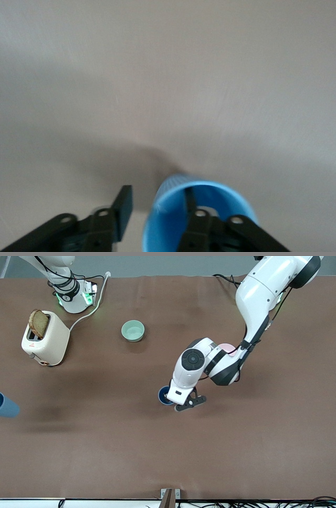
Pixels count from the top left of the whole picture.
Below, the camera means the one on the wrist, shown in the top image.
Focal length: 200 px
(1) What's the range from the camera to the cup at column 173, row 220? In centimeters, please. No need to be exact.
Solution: Maybe 21 cm.
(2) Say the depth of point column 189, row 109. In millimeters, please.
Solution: Point column 189, row 109 sits about 224 mm away.
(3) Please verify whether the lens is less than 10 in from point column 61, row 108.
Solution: yes
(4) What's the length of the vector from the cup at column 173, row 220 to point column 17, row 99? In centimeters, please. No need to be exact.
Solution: Somewhere around 20 cm.
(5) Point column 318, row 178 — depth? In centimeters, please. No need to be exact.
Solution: It's about 25 cm away.
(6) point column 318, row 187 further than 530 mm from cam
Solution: no
